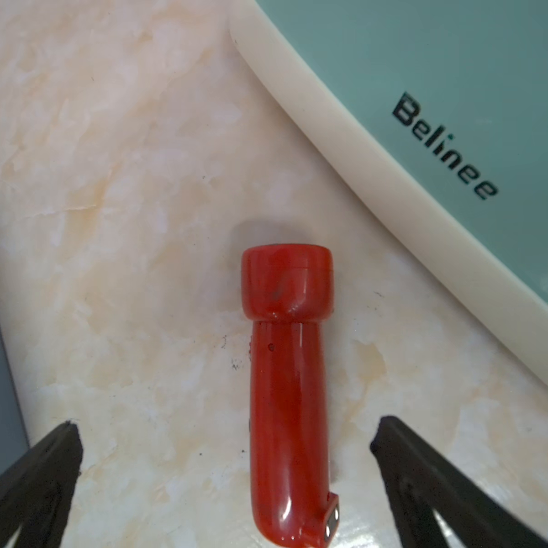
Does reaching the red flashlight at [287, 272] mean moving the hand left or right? right
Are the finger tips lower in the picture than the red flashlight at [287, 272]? yes
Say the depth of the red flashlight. 13.9 cm
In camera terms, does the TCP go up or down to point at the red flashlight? up
